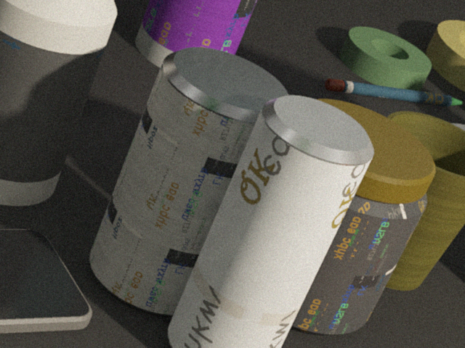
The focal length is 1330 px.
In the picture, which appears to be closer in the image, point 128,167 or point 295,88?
point 128,167

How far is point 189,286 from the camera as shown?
62.0 cm

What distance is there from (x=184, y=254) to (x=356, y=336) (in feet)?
0.408

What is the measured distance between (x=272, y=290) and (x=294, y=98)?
0.087m

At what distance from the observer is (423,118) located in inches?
30.54

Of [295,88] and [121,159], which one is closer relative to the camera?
[121,159]

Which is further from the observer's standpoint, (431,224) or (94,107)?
(94,107)

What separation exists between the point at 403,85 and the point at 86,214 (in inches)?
15.25

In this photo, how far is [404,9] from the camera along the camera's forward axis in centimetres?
120.8

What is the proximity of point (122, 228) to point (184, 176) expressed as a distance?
0.048 metres

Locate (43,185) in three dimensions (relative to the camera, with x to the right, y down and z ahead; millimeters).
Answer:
(-100, 6, 701)

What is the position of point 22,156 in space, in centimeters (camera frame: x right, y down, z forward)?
(-10.7, -0.9, 68.0)

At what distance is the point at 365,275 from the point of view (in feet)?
2.212

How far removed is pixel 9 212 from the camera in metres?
0.690

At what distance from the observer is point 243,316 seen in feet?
1.973

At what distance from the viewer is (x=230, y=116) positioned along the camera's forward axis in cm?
60.0

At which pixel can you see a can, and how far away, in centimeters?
(177, 175), 61.7 centimeters

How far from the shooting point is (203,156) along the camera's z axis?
2.001 ft
